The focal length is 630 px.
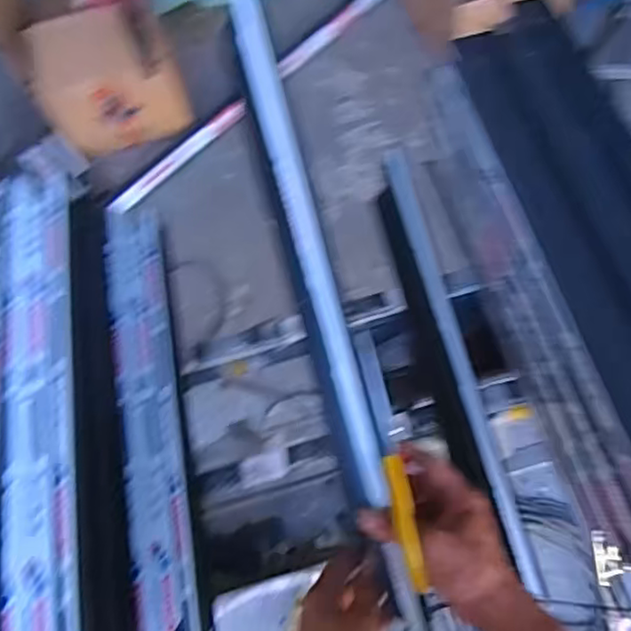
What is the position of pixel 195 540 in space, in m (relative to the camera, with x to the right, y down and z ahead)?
(-0.126, 0.237, 0.663)

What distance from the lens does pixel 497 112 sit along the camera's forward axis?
0.674 metres

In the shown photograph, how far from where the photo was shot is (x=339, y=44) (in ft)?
6.855

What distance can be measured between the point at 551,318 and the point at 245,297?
1222 mm

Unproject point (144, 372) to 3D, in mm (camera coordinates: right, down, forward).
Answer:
(-199, 68, 748)

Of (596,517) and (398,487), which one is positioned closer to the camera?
(398,487)

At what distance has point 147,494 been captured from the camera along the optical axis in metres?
0.682

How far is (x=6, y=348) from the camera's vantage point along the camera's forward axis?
653mm

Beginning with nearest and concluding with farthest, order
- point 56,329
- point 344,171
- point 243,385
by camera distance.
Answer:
1. point 56,329
2. point 243,385
3. point 344,171

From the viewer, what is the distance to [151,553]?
2.145ft

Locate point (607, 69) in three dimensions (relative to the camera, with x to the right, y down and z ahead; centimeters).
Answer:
(83.1, -69.6, 180.1)

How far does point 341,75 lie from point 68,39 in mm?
787

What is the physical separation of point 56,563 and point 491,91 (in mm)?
630

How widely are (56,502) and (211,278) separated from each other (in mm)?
1185

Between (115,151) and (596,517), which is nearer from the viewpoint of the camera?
(596,517)

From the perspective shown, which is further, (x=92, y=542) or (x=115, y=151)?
(x=115, y=151)

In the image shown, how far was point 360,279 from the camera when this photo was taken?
1912 millimetres

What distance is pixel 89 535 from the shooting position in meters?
0.593

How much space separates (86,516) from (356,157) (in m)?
1.491

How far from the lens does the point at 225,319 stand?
1.733m

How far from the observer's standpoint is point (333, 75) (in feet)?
6.627

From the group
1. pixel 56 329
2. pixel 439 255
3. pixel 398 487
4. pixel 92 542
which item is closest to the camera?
pixel 398 487

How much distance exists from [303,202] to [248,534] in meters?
0.433
